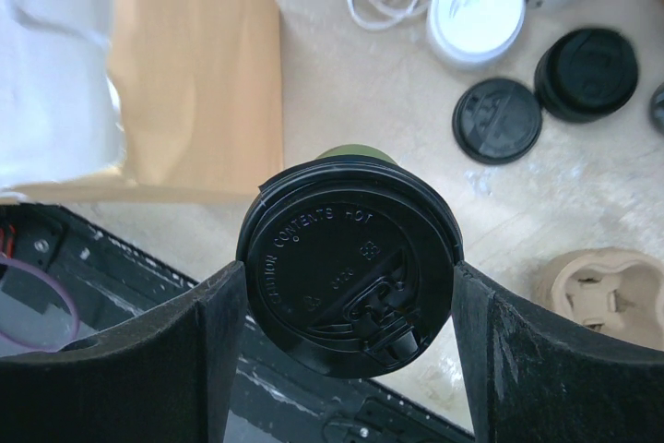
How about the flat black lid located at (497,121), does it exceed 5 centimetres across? yes
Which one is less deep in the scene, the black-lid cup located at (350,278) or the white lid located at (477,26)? the black-lid cup
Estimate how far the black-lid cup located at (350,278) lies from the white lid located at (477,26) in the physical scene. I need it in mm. around 331 millimetres
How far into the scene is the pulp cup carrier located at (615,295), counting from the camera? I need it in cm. around 37.9 centimetres
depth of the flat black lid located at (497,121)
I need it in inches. around 15.9 inches
